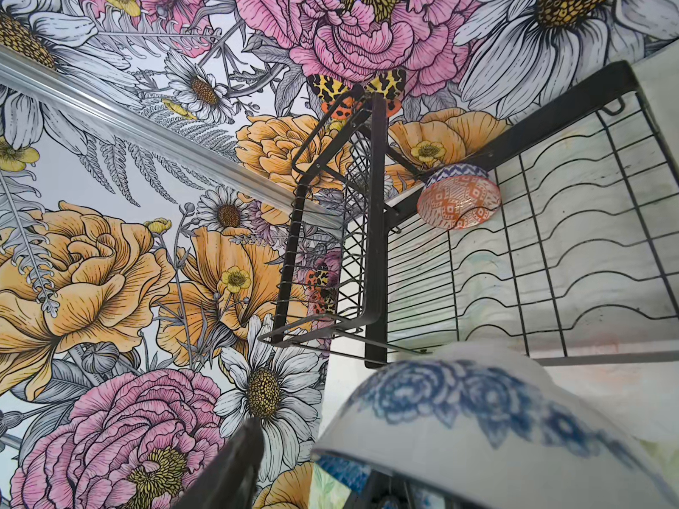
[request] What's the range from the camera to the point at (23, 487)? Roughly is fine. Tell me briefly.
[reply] The range from the camera to the point at (23, 487) is 43 cm.
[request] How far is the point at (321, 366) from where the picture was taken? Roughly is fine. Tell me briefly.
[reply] The camera is separated from the point at (321, 366) by 75 cm.
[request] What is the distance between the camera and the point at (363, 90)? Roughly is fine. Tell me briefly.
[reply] From the lens, the point at (363, 90) is about 48 cm away.
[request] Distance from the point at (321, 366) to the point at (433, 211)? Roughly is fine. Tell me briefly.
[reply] The Euclidean distance from the point at (433, 211) to the point at (321, 366) measures 49 cm.
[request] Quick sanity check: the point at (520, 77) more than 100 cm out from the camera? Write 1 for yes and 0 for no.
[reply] 0
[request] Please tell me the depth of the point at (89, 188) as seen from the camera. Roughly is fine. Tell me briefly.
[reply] Along the camera's viewing axis, the point at (89, 188) is 56 cm out.
